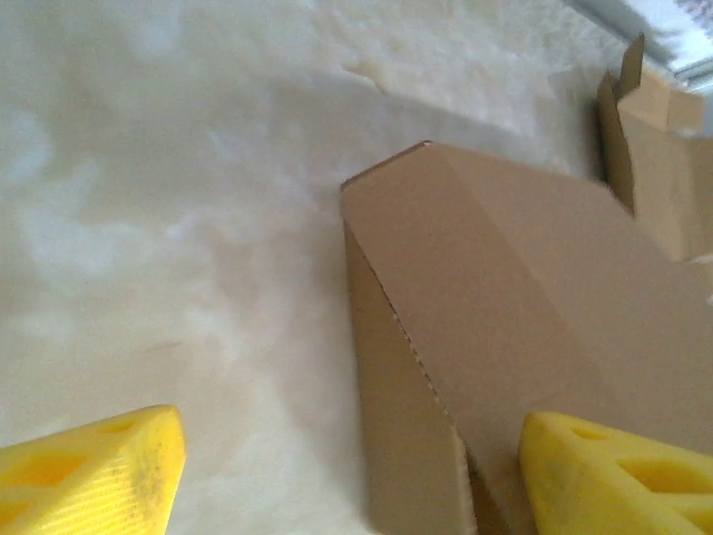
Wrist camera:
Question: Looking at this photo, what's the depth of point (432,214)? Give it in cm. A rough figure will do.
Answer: ~15 centimeters.

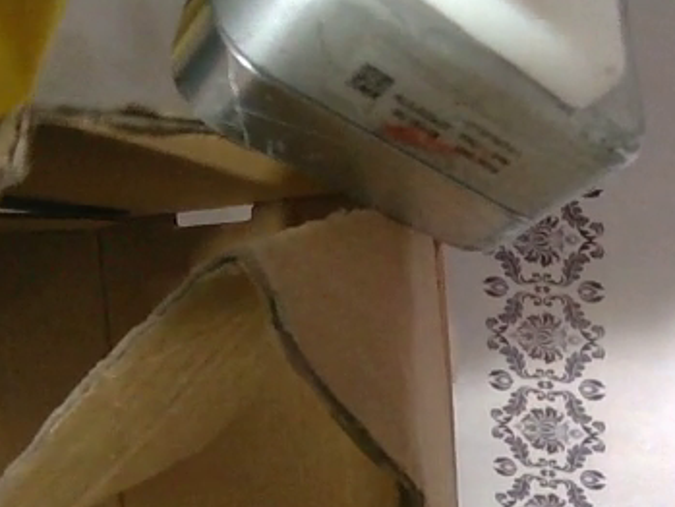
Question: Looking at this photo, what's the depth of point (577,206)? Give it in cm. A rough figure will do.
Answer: ~40 centimeters.

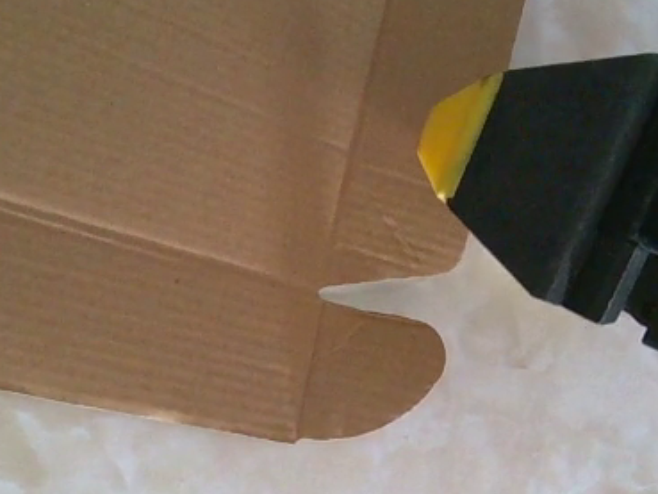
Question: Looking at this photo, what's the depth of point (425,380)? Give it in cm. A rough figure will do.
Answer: ~25 centimeters.

